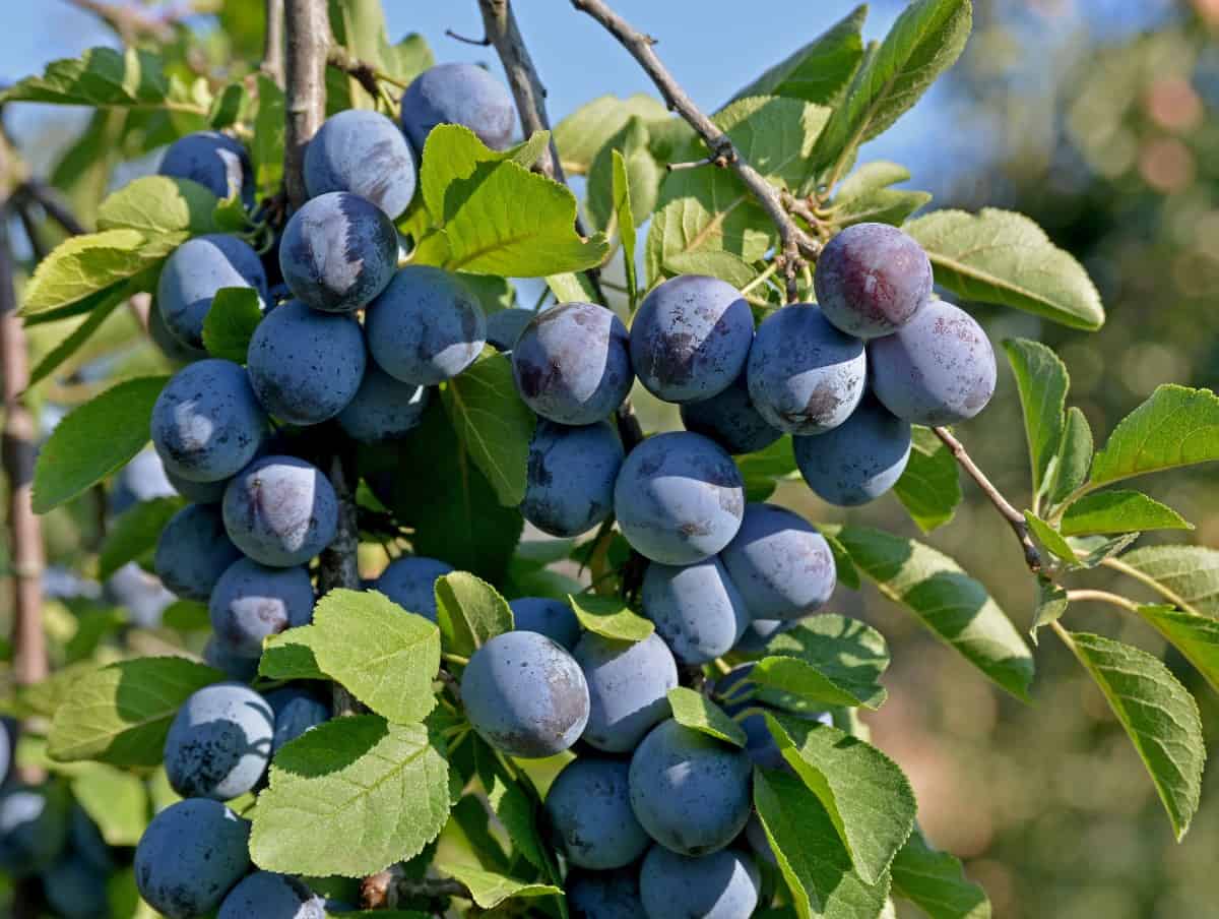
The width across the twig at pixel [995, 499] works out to 0.3 cm.
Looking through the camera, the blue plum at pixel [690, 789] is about 41.0 cm away.
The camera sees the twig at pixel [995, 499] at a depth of 43.8 cm.
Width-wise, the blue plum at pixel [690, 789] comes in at 2.8 cm.
